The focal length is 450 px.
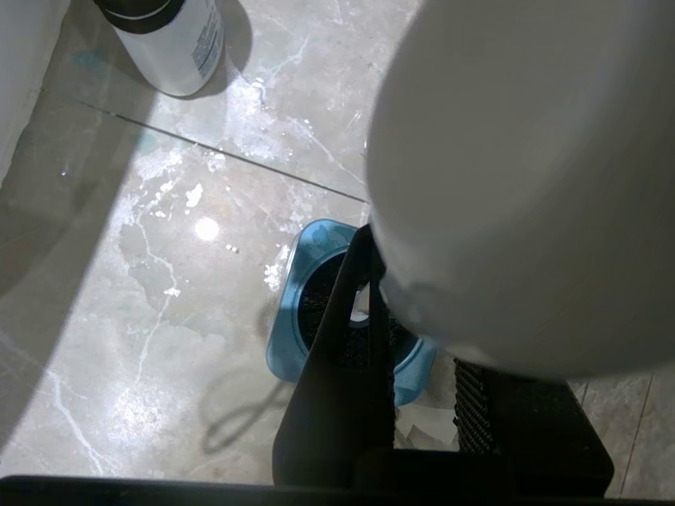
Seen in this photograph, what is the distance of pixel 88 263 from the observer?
42.1cm

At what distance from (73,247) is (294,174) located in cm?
20.3

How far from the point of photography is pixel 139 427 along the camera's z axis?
434 mm

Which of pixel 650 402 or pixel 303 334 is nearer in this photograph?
pixel 303 334

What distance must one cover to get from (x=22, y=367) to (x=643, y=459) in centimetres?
63.1

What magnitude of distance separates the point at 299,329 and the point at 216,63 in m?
0.269

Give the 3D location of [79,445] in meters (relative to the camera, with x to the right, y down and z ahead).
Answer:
(-0.232, 0.174, 0.430)

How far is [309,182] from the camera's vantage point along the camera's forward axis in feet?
1.440

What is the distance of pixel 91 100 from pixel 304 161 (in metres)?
0.190

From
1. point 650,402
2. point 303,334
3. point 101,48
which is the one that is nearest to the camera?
point 303,334

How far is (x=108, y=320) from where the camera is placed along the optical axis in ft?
1.399

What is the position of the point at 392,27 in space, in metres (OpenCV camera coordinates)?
(0.053, -0.217, 0.434)

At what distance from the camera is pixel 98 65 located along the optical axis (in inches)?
16.24

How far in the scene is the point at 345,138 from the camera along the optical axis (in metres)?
0.435

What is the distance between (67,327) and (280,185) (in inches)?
8.86

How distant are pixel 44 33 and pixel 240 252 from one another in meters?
0.242

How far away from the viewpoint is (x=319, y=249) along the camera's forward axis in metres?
0.268

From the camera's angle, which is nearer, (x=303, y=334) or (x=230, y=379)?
(x=303, y=334)

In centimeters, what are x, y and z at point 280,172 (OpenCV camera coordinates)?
(-5.4, -7.6, 43.6)

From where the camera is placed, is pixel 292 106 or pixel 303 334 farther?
pixel 292 106

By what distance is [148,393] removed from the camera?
0.435 m

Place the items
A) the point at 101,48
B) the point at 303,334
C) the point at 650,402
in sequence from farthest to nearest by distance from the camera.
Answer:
the point at 650,402 > the point at 101,48 > the point at 303,334

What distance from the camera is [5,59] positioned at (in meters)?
0.386
